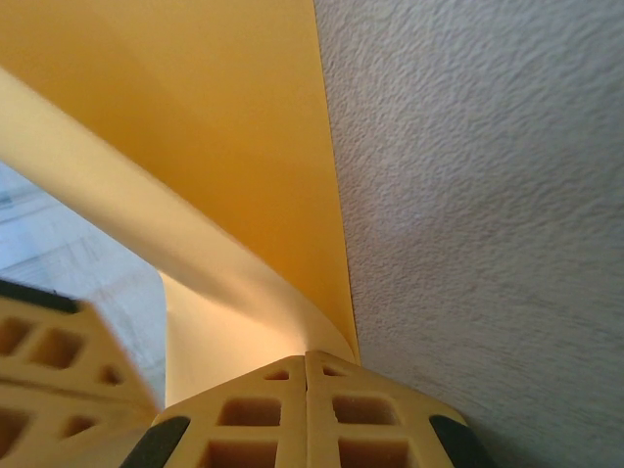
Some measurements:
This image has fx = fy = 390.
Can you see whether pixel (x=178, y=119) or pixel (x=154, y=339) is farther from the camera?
pixel (x=154, y=339)

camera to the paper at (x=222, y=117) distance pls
about 68 mm

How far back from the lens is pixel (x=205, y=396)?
about 70 mm

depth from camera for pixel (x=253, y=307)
about 96 mm

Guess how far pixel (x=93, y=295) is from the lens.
about 324 mm

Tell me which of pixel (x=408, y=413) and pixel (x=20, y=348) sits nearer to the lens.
pixel (x=408, y=413)

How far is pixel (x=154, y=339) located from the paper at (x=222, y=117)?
about 179 mm

